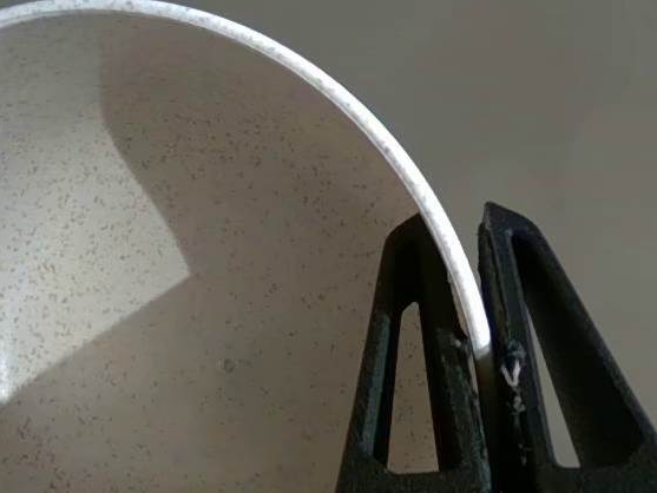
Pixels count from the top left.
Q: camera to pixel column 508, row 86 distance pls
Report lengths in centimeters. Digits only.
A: 25.2
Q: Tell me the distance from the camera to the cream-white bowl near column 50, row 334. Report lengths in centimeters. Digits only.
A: 19.6
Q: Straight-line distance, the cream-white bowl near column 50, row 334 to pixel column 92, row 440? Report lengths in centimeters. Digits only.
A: 2.8
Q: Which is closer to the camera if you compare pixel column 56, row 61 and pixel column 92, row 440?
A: pixel column 56, row 61
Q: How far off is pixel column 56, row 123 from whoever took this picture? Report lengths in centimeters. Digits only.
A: 17.1
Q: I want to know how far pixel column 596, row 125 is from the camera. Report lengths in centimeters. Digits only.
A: 24.3
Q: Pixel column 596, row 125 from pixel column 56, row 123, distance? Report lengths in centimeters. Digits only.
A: 16.3
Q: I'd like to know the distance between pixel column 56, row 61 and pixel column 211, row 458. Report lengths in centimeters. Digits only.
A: 9.7
